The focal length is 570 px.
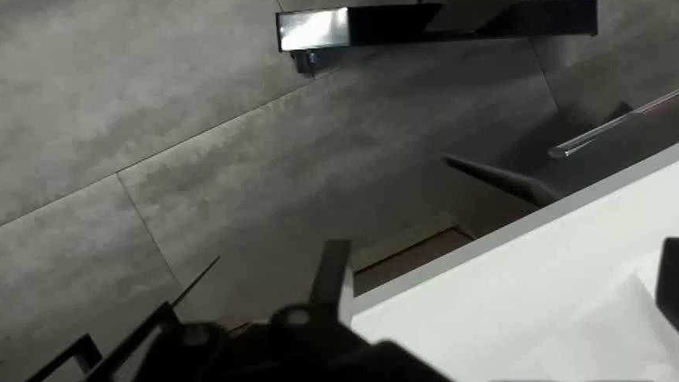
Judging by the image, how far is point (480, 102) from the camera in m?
1.170

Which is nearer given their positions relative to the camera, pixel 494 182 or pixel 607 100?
pixel 494 182

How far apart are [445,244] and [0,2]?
3.513 feet

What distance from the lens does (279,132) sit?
1.199 m

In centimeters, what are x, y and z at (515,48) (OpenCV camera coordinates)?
(36.5, -29.6, 115.3)

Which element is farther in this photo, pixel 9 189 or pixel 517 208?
pixel 9 189

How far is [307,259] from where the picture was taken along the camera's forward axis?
4.034 ft

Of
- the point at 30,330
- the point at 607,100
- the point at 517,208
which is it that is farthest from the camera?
the point at 30,330

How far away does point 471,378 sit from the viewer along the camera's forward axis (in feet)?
1.299

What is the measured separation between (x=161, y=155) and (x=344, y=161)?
374 mm

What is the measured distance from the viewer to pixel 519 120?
117.0 centimetres

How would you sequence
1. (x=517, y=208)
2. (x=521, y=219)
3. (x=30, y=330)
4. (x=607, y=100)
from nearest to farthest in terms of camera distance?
(x=521, y=219), (x=517, y=208), (x=607, y=100), (x=30, y=330)

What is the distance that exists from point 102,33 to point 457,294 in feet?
3.415

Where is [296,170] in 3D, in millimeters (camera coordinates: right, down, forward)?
(-86, -43, 1208)

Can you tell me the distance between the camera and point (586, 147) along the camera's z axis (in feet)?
1.696

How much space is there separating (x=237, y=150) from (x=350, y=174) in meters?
0.237

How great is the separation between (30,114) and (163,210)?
0.317m

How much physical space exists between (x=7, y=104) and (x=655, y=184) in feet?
4.017

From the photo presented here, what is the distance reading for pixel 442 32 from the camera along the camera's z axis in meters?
1.034

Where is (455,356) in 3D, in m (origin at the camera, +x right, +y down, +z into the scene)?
(0.081, 0.116, 0.394)

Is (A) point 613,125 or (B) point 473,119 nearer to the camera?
(A) point 613,125

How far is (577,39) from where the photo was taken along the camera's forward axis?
114.3cm

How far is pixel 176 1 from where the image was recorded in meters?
1.173
